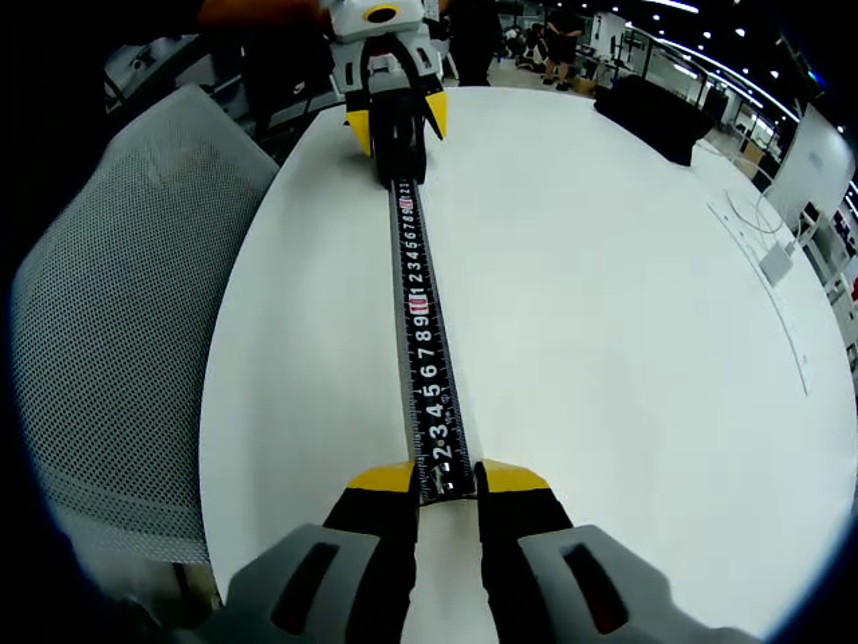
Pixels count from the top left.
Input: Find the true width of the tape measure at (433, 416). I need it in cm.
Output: The real-world width of the tape measure at (433, 416) is close to 2.4 centimeters.
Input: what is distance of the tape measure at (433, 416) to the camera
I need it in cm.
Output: The camera is separated from the tape measure at (433, 416) by 12.9 centimeters.
